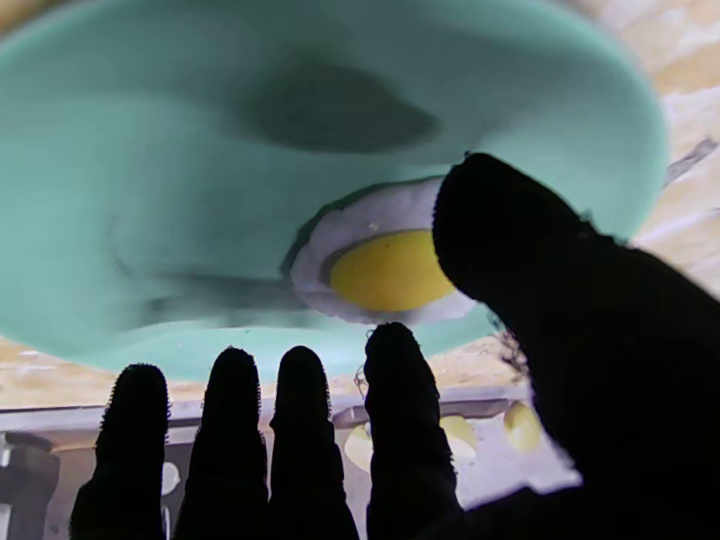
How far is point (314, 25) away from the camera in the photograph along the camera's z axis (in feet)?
0.221

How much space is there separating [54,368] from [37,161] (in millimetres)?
181

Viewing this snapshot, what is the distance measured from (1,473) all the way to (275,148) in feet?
0.992

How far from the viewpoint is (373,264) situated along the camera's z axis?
0.135 meters

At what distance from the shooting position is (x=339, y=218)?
118 mm

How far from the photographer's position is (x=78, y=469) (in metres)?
0.265

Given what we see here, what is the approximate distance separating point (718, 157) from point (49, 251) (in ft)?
0.627

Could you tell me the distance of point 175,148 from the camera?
0.284 feet

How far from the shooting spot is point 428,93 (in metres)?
0.085

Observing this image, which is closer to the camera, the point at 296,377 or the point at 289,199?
the point at 289,199

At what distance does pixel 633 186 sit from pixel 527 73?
0.157 feet

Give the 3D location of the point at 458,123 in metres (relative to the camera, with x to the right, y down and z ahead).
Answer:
(0.021, -0.032, 0.093)

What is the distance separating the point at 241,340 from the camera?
0.585ft

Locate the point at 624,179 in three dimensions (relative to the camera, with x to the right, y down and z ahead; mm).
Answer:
(64, -22, 107)

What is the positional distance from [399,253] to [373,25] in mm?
73

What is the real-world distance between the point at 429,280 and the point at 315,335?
0.064 metres

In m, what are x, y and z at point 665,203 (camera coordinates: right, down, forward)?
(0.105, -0.023, 0.154)

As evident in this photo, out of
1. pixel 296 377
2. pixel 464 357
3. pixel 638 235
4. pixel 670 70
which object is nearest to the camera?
pixel 670 70

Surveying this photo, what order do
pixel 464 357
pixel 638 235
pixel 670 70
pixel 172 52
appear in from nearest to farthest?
pixel 172 52 < pixel 670 70 < pixel 638 235 < pixel 464 357

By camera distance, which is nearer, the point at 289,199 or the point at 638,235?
the point at 289,199

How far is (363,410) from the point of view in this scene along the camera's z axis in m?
0.355

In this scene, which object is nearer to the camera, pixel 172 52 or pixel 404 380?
pixel 172 52

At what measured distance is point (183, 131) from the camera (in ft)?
0.271
